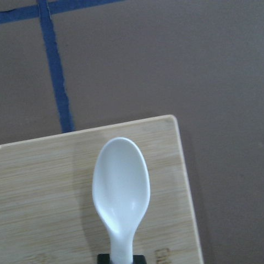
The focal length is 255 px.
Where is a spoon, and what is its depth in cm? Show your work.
Location: (121, 187)
Endpoints: (93, 200), (150, 200)
Span in pixels = 150 − 93 = 57 px
Real span ≈ 3.4 cm
Distance from the camera = focal length × real span / span in pixels = 255 × 3.4 / 57 = 15.2 cm
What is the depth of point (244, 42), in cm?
20.2
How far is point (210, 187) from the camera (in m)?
0.19
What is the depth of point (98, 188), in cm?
15.1
